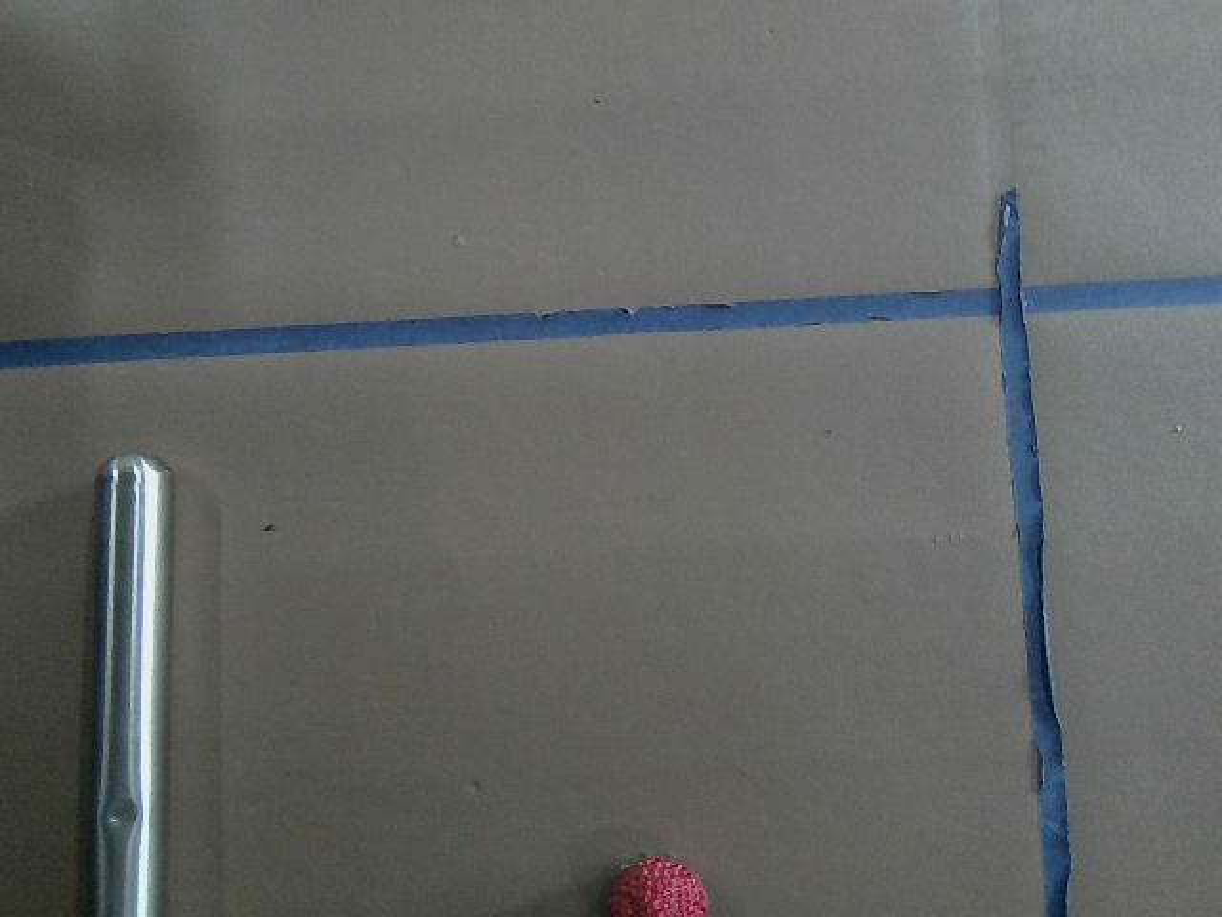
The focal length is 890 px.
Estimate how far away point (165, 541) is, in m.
0.30
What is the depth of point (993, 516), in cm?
30.5
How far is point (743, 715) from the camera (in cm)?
30.2
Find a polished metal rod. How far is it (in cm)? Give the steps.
Position in the image: (126, 690)
Edge pixels: (93, 685), (164, 686)
Apparent span = √((164 − 93)² + (686 − 685)²) = 71 px
Real span ≈ 2.2 cm
Distance from the camera = focal length × real span / apparent span = 890 × 2.2 / 71 = 27.6 cm
